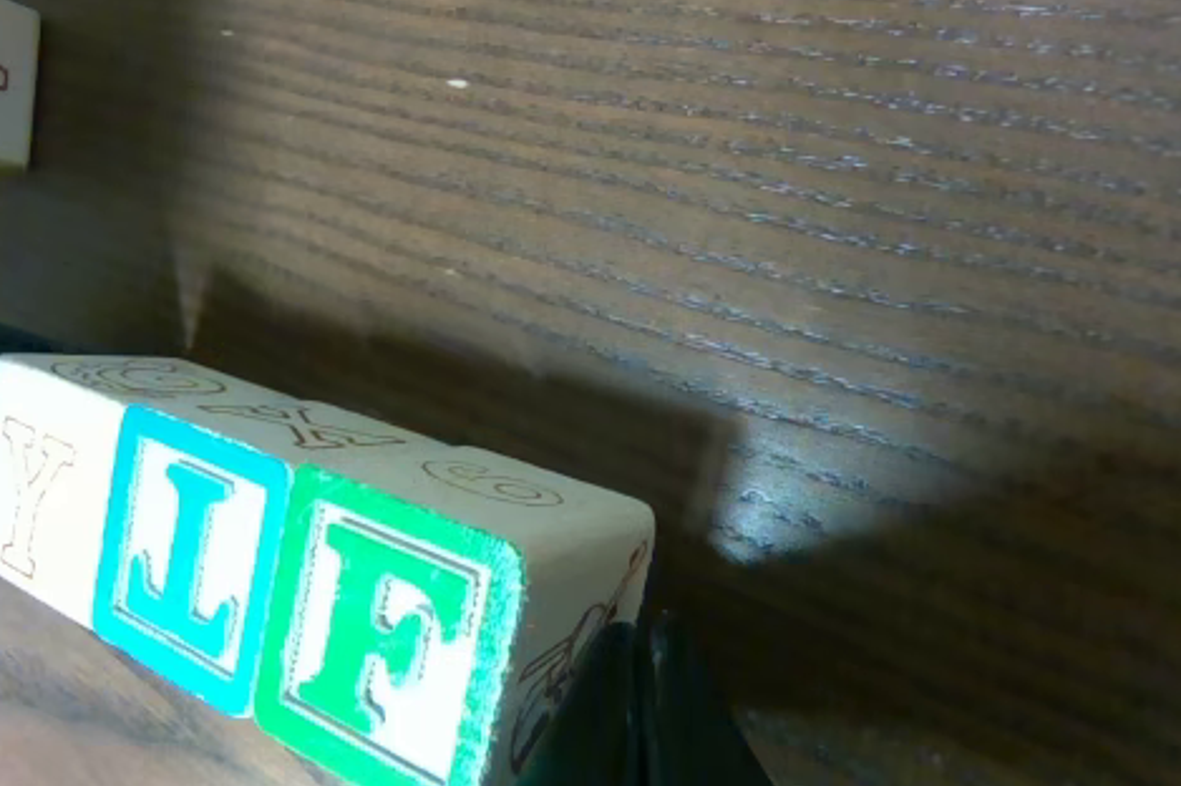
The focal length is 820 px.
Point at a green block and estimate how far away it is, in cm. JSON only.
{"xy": [394, 603], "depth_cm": 7.9}
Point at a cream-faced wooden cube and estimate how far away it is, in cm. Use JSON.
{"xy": [462, 558], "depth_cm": 7.6}
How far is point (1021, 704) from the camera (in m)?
0.08
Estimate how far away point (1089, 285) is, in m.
0.08
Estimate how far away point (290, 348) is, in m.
0.13
